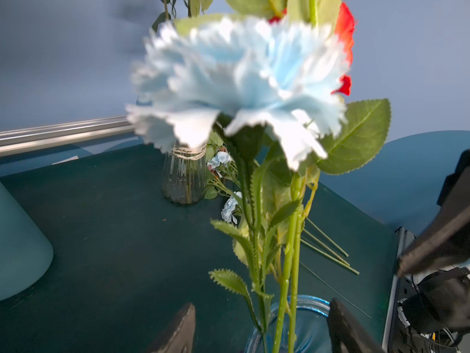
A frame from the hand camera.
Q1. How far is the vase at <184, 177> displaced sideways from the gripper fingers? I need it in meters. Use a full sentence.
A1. The side offset from the fingertips to the vase at <184, 177> works out to 0.155 metres left.

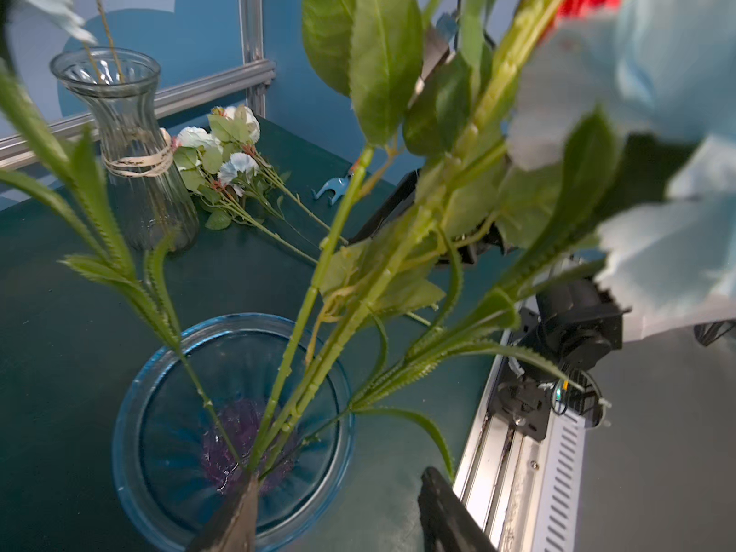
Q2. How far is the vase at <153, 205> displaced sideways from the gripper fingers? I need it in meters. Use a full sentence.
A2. The side offset from the fingertips to the vase at <153, 205> works out to 0.237 metres left.

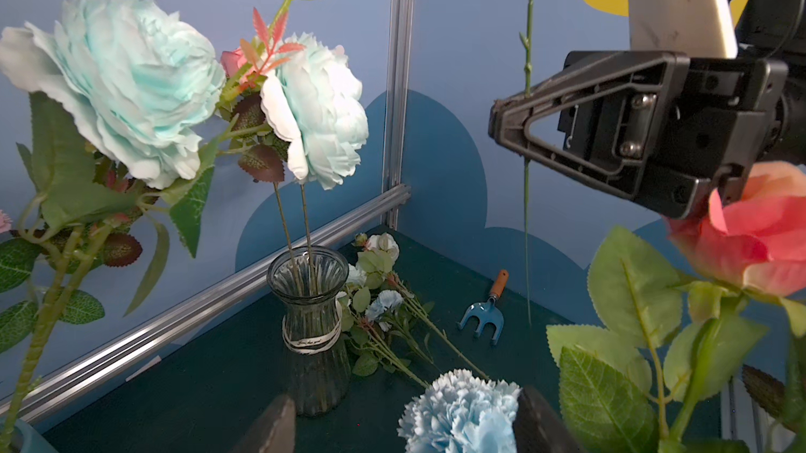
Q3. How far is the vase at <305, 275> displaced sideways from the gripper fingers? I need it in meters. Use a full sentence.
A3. The side offset from the fingertips to the vase at <305, 275> works out to 0.122 metres left.

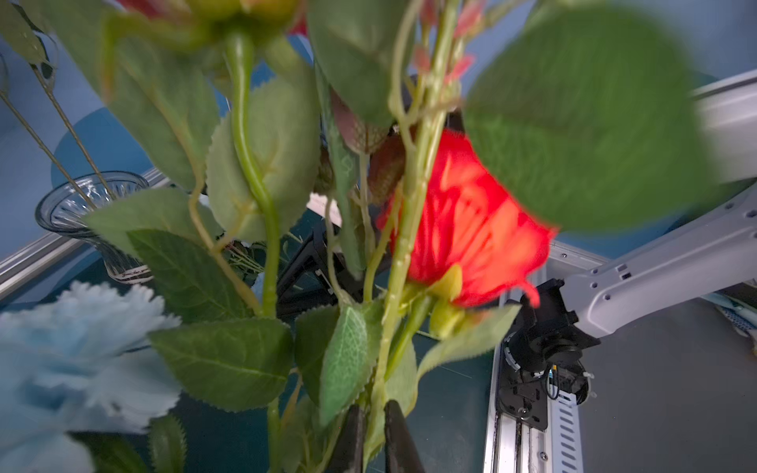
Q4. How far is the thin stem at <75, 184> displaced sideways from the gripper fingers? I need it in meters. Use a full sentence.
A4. The side offset from the fingertips to the thin stem at <75, 184> works out to 0.314 metres left.

